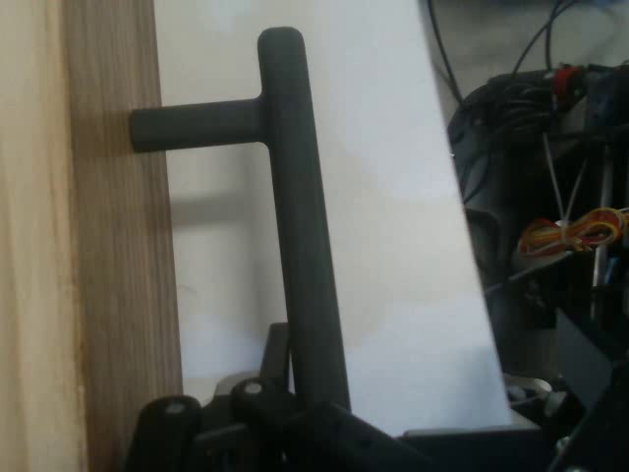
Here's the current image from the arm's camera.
- Counting the handle and the dark bar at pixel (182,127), how many lie further right in the image than the dark bar: one or none?
= one
- Scanning the photo from top to bottom, which of the dark bar or the handle would you reach first?
= the dark bar
- Suppose the image were accidentally flipped left-to-right. On which side of centre would the dark bar then be, right or left?
= right
